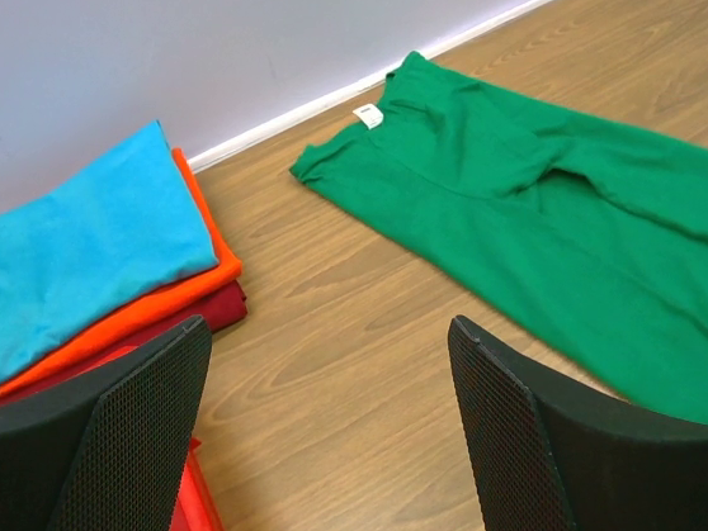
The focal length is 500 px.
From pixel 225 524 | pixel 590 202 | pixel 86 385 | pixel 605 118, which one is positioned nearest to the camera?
pixel 86 385

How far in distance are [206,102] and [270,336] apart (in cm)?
31.1

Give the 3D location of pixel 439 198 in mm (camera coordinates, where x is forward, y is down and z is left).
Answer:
(504, -68, -86)

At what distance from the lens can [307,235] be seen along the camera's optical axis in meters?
0.520

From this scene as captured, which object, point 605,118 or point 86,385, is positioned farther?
point 605,118

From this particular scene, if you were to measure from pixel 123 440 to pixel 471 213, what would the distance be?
431mm

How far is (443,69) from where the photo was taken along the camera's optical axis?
616 millimetres

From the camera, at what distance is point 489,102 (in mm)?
566

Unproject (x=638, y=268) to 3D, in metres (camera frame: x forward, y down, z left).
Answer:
(0.425, 0.002, -0.244)

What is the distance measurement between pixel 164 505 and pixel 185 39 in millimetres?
535

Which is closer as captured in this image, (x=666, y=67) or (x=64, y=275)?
(x=64, y=275)

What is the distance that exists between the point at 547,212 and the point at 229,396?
33.8 cm

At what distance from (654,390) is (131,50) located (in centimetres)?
57.9

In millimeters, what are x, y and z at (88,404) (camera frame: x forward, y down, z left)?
(82, 24, 45)

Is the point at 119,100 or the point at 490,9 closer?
the point at 119,100

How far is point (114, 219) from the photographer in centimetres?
47.5

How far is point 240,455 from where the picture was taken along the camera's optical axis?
401 millimetres

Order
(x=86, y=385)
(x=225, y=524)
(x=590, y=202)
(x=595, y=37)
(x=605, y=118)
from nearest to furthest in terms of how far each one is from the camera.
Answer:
(x=86, y=385) < (x=225, y=524) < (x=590, y=202) < (x=605, y=118) < (x=595, y=37)

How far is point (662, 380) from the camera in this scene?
14.57 inches

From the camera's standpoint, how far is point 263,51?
0.580 metres

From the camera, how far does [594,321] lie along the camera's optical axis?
1.326 ft

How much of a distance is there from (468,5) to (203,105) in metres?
0.373

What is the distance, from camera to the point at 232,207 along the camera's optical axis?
56.6cm
